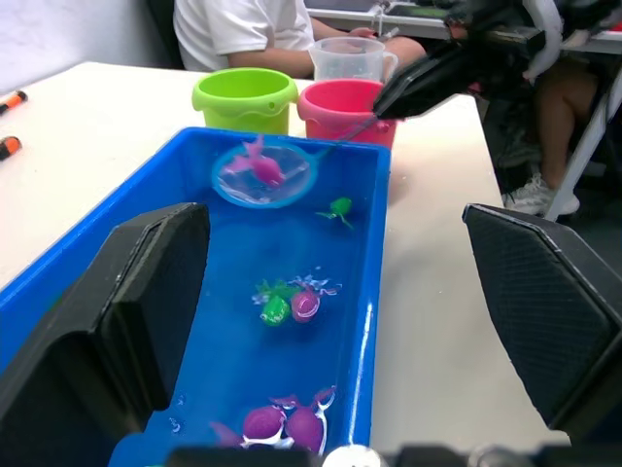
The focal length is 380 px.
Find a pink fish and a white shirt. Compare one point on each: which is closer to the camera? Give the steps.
Pink fish: pixel (266, 169), depth ≈ 30.1 cm
White shirt: pixel (212, 28), depth ≈ 87.2 cm
Depths: 30.1 < 87.2
Closer: pink fish
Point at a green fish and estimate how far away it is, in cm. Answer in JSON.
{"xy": [340, 206], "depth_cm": 34.7}
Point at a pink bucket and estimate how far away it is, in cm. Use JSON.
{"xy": [348, 102], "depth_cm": 44.8}
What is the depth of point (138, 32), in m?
0.898
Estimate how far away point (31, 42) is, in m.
0.701
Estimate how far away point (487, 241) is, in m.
0.089
